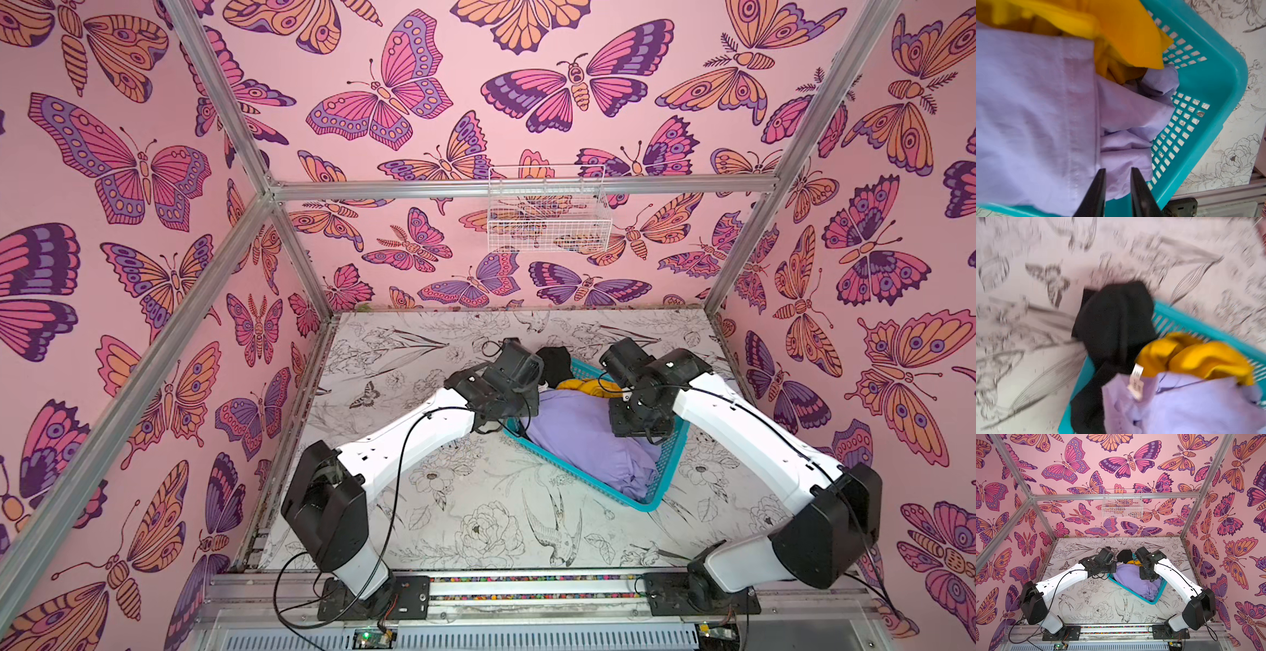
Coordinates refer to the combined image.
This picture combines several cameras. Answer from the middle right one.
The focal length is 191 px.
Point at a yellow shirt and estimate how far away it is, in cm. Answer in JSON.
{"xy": [1204, 358], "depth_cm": 25.0}
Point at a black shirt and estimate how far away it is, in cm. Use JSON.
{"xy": [1116, 317], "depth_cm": 24.4}
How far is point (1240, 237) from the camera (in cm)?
51.7
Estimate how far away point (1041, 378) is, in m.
0.31
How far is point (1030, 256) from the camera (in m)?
0.36
